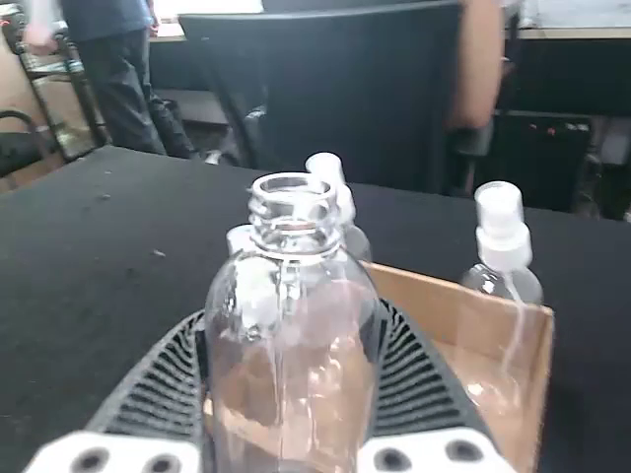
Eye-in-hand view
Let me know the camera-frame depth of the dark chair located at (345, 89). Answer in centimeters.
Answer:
Close to 68 cm.
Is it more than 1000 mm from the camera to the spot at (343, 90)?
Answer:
Nope
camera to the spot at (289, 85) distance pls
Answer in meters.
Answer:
That's 0.71 m.
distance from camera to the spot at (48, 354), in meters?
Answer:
It's about 0.36 m away.
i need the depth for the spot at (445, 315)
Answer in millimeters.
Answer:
311 mm.
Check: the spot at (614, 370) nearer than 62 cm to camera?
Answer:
Yep
